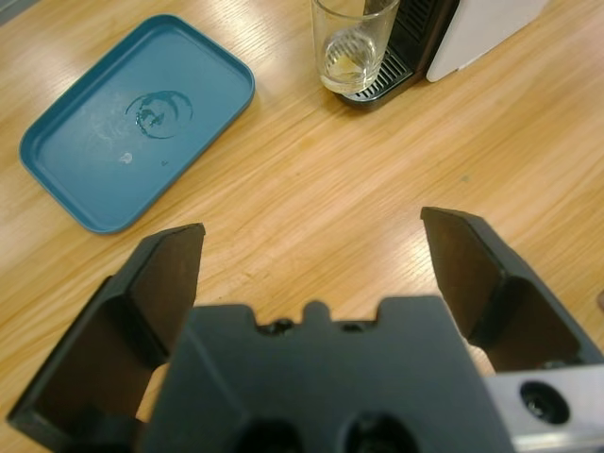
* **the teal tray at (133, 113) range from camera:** 31.0 cm
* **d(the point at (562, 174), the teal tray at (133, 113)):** 46.7 cm
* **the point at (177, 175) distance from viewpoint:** 29.0 cm
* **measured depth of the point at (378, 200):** 28.9 cm
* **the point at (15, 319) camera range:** 27.1 cm
